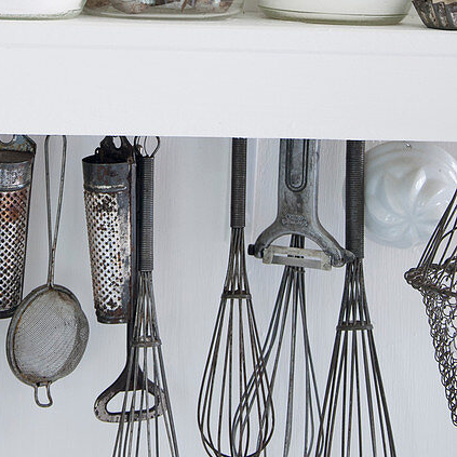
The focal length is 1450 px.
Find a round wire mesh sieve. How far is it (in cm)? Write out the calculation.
Location: (48, 314)
Endpoints: (40, 404), (64, 136)
Size in the image = √((64 - 40)² + (404 - 136)²) = 269 px
Physical size ≈ 17.4 cm
Depth = focal length · physical size / size in the image = 1450 · 17.4 / 269 = 93.8 cm
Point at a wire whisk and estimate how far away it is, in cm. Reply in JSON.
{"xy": [355, 410], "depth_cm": 100.5}
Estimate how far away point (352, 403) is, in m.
0.981
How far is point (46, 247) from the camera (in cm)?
97.6
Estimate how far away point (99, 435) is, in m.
0.991
